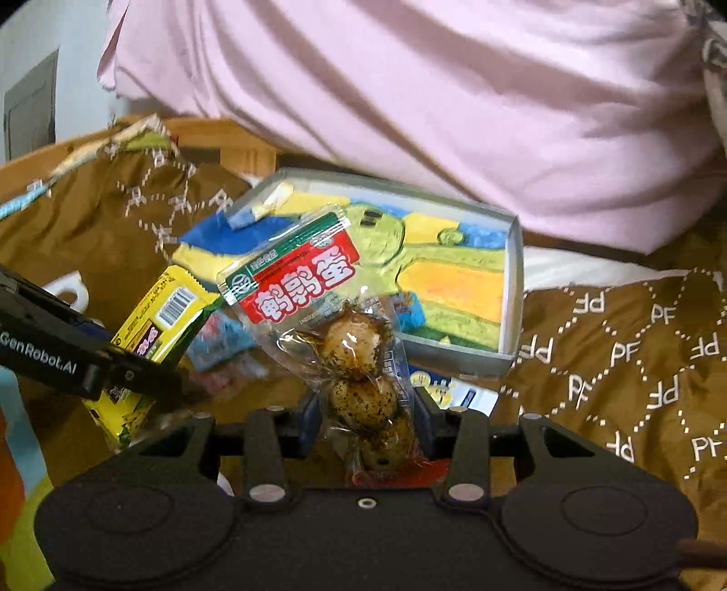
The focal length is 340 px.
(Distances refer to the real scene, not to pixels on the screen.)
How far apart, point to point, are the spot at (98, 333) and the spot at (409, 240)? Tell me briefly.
Roughly 342 mm.

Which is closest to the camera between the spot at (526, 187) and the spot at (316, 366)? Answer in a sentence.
I'd say the spot at (316, 366).

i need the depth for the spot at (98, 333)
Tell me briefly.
Approximately 178 mm.

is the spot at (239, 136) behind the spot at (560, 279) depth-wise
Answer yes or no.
Yes.

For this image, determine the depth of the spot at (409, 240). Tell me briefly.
Approximately 406 mm.

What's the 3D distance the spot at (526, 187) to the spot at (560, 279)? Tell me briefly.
Approximately 130 mm.

